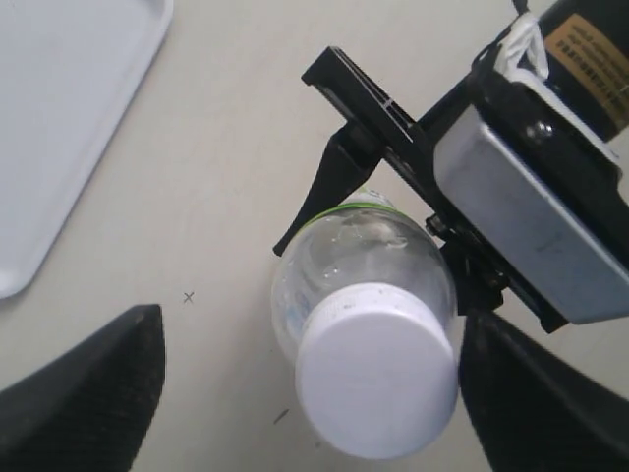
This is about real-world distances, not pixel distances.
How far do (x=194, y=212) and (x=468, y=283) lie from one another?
0.199 m

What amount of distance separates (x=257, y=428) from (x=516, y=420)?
26.9 centimetres

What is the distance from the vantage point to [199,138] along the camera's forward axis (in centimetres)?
33.6

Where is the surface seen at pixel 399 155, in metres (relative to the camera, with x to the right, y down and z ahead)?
(0.036, -0.024, 0.200)

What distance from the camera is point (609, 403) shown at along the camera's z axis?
78 mm

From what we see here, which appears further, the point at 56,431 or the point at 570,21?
the point at 570,21

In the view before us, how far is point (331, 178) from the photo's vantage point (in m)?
0.203

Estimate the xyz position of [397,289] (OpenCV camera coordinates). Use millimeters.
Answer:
(20, 18, 113)

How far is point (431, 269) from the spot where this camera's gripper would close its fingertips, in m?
0.047

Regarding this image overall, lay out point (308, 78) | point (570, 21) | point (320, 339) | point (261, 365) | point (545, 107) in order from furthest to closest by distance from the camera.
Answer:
point (261, 365) → point (308, 78) → point (570, 21) → point (545, 107) → point (320, 339)

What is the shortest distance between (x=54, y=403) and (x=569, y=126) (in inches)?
5.58

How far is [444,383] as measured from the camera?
10.4 centimetres

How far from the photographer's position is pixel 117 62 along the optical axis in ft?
1.111

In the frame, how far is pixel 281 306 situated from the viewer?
0.160 metres

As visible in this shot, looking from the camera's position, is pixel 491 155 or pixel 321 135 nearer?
pixel 491 155

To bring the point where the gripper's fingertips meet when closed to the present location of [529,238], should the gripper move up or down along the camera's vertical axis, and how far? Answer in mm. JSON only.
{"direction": "up", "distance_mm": 26}

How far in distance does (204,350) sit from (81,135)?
0.172 metres

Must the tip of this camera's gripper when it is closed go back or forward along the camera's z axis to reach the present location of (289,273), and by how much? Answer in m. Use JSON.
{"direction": "forward", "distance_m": 0.041}

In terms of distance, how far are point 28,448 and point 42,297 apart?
12.42 inches

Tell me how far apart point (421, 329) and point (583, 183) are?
5.9cm

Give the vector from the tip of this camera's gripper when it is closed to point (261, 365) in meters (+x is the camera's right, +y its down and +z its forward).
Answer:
(-0.036, 0.071, 0.210)

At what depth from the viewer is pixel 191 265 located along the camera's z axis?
1.092ft

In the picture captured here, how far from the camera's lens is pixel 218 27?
0.338m

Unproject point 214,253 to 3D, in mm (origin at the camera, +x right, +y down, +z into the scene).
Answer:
(-67, 27, 333)

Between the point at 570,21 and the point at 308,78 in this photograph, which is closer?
the point at 570,21

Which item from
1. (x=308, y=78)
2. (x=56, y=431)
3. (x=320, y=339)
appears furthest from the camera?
(x=308, y=78)

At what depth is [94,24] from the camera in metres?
0.345
